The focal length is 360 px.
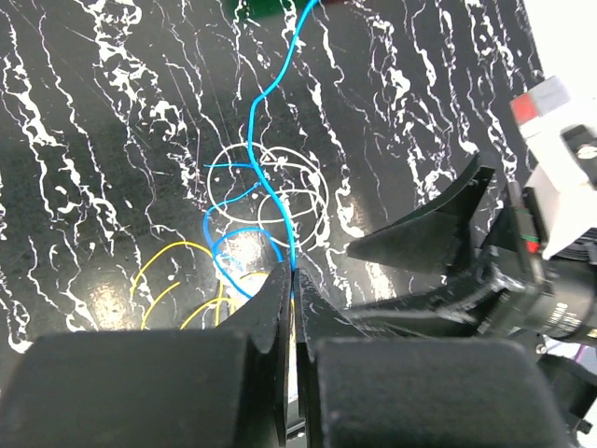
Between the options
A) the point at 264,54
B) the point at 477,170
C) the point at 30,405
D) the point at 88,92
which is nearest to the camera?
the point at 30,405

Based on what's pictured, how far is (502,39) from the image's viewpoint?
55.3 cm

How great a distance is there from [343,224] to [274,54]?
0.762 feet

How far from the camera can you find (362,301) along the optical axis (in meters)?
0.480

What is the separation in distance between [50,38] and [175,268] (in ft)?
0.930

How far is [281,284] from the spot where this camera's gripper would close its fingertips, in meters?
0.034

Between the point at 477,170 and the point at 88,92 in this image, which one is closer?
the point at 477,170

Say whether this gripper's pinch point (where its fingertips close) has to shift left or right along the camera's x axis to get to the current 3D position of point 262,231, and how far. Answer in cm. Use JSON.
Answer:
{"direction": "left", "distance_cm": 4.4}

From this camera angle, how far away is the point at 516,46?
56.0cm

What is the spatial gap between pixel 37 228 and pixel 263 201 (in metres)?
0.245

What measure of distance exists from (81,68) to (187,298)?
282mm

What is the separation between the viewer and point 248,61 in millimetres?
447

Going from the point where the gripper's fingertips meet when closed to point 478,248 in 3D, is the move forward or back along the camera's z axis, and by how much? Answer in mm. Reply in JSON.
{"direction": "forward", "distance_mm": 88}

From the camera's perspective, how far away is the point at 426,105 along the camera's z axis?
513 millimetres

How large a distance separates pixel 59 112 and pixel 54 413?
457 mm

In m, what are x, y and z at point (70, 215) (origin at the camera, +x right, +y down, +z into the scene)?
(-0.249, -0.013, 0.391)

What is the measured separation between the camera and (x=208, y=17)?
0.435m

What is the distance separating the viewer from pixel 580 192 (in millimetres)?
159

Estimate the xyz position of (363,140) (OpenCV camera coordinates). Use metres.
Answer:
(0.085, -0.116, 0.485)

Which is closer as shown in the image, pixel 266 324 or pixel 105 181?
pixel 266 324

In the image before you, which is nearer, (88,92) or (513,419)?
(513,419)

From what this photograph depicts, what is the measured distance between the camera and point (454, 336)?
0.193 meters

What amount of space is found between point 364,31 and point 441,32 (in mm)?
125

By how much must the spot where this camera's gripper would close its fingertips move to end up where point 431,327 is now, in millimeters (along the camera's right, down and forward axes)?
(72, 34, 45)

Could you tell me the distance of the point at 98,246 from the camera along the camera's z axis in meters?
0.398

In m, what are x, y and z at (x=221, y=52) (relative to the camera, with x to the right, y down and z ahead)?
(-0.095, -0.212, 0.439)

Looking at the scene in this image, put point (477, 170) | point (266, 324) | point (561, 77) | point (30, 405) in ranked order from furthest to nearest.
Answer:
point (477, 170) → point (561, 77) → point (266, 324) → point (30, 405)
